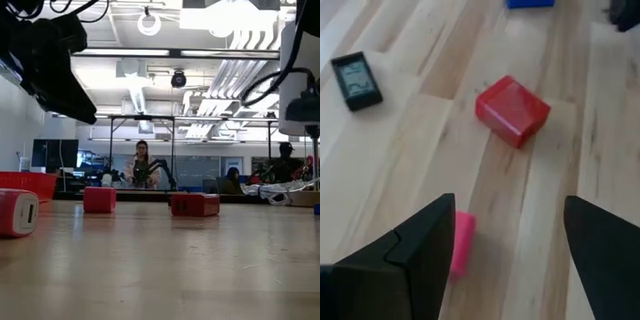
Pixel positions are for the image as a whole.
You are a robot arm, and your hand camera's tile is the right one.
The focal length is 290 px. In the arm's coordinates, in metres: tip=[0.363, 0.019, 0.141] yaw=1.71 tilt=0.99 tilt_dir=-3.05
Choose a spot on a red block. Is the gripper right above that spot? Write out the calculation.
Red block: at (510, 108)
Spot straight below the gripper: (485, 290)
Offset right in the picture: about 0.019 m
Offset up in the picture: about 0.145 m
Picture right, in the arm's axes = (cos(yaw), sin(yaw)) = (cos(1.71), sin(1.71)) = (-0.139, 0.990)
Picture up, in the arm's axes = (-sin(yaw), cos(yaw)) = (-0.990, -0.139)
Move = offset right * picture right + offset up * picture up = 0.019 * (-0.139, 0.990) + 0.145 * (-0.990, -0.139) = (-0.146, -0.001) m
New position = tip + move = (0.363, 0.019) + (-0.146, -0.001) = (0.217, 0.018) m
Length of the move = sqrt((-0.146)^2 + (-0.001)^2) = 0.146 m
Lined up (within 0.02 m)? 0.146 >= 0.02, so no
